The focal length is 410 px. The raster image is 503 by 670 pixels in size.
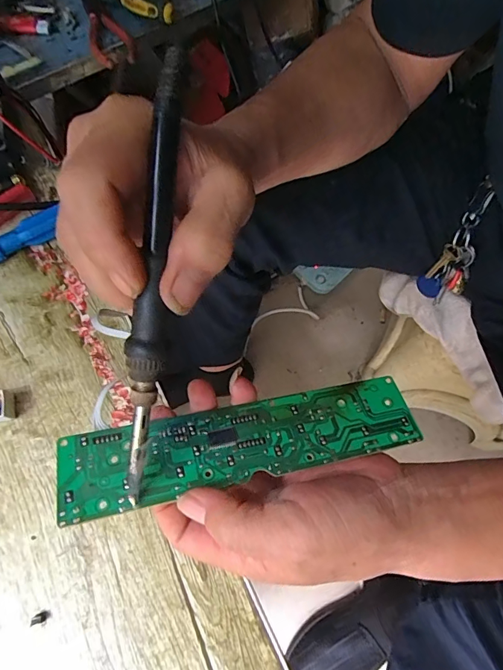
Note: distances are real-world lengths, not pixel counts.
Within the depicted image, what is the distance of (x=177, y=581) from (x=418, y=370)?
0.523 m

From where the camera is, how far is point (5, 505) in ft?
0.902

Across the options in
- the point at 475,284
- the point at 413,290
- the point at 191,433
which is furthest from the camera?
the point at 413,290

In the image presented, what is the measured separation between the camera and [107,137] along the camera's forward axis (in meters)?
0.159

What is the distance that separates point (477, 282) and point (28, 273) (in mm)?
457

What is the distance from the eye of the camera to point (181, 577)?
0.262 metres

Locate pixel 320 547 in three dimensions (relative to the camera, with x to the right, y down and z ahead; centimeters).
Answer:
(3.1, 9.6, 18.4)

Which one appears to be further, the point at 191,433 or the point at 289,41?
the point at 289,41

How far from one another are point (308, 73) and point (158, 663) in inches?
16.17

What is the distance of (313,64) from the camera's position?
1.027ft

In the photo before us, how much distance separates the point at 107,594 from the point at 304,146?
1.070 ft

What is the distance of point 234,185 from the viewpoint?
0.185m

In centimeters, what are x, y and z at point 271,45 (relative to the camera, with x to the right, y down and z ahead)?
(3.9, -57.2, 80.3)

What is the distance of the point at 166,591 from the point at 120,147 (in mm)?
257

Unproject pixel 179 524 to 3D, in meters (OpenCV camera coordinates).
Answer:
(-0.039, 0.103, 0.222)

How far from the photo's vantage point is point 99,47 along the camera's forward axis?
1.563 ft

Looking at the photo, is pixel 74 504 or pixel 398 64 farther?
pixel 398 64

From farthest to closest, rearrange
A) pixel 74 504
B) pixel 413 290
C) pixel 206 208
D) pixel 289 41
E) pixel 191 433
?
pixel 289 41 → pixel 413 290 → pixel 191 433 → pixel 74 504 → pixel 206 208

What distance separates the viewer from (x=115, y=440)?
22.5 cm

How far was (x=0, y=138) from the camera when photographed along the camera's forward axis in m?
0.351

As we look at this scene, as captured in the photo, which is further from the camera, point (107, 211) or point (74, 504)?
point (74, 504)

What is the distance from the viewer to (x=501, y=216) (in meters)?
0.391

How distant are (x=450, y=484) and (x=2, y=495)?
11.25 inches
